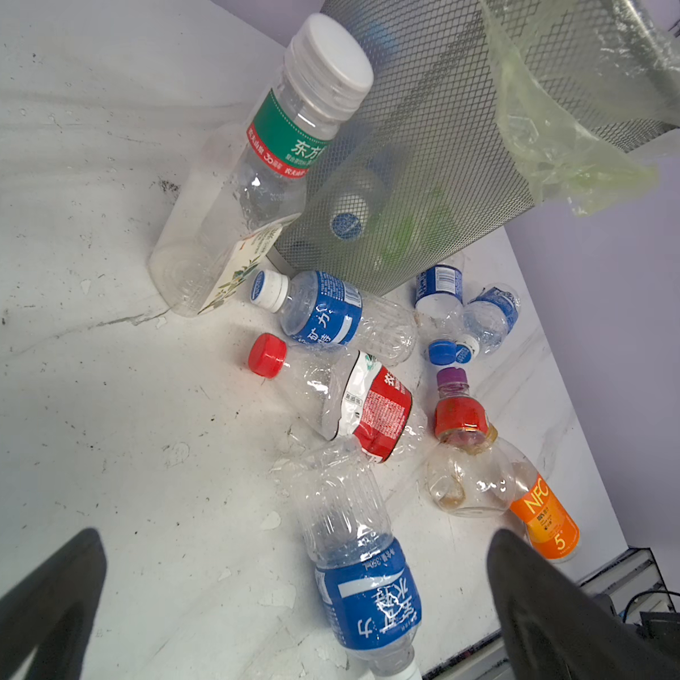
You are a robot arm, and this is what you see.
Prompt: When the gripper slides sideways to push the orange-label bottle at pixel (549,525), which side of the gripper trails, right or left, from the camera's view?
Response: Left.

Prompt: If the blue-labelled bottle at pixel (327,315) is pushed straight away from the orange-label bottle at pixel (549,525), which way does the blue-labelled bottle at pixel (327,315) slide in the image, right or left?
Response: Left.

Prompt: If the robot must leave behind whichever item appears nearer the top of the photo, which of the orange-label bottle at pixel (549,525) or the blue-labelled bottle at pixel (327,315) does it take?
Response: The orange-label bottle.

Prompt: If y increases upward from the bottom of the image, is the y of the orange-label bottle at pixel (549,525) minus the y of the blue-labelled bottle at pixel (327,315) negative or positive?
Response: Negative.

